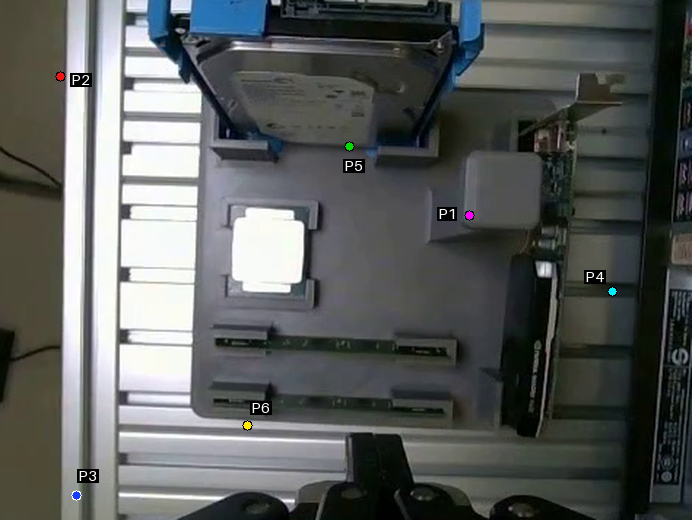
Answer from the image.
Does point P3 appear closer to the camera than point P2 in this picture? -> yes
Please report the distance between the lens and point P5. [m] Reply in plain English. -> I'd say 0.347 metres.
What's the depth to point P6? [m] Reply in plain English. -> About 0.361 metres.
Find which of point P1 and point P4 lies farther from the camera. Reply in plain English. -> Point P4.
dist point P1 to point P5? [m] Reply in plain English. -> About 0.146 metres apart.
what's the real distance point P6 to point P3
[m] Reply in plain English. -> About 0.122 metres apart.
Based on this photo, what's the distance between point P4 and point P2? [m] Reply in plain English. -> I'd say 1.230 metres.
